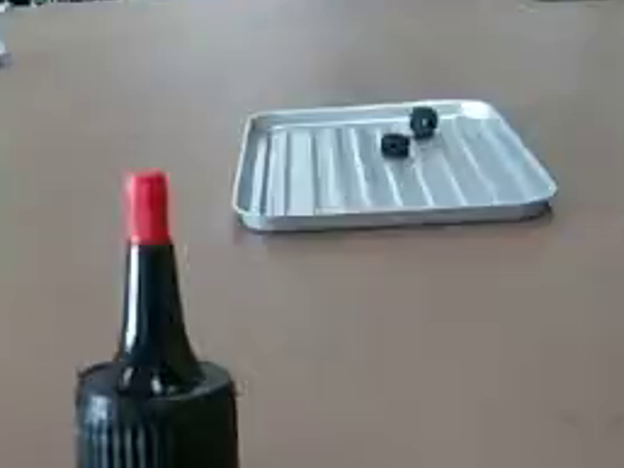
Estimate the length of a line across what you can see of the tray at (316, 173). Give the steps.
Real size ≈ 20.0 cm
Opposite edges: (239, 171), (535, 157)
Apparent size = √((535 - 239)² + (171 - 157)²) = 296 px
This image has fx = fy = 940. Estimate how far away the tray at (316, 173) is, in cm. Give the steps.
Depth = focal length · real size / apparent size = 940 · 20.0 / 296 = 63.5 cm
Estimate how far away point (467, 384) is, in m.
0.40
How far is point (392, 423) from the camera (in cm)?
37.3
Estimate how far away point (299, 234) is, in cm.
57.0
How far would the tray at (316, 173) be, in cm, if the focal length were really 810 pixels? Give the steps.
Depth = focal length · real size / apparent size = 810 · 20.0 / 296 = 54.7 cm
